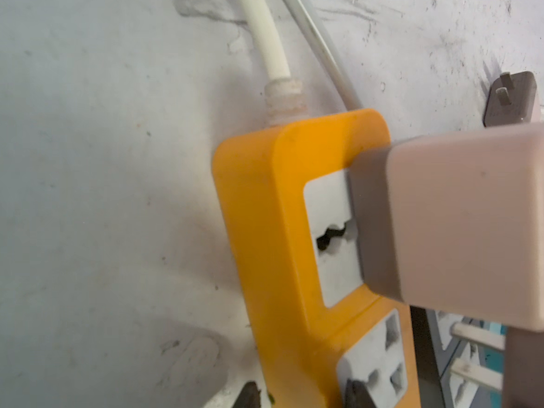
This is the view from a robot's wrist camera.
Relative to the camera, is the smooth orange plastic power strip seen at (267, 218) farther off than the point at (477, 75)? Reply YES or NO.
NO
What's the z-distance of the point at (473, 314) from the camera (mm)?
It's 66 mm away.
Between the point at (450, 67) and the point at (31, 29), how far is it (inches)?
Close to 8 in.
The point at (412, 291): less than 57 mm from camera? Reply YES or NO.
NO
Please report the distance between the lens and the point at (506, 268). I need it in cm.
It's roughly 6 cm from the lens.
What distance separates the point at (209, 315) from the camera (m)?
That's 0.10 m.
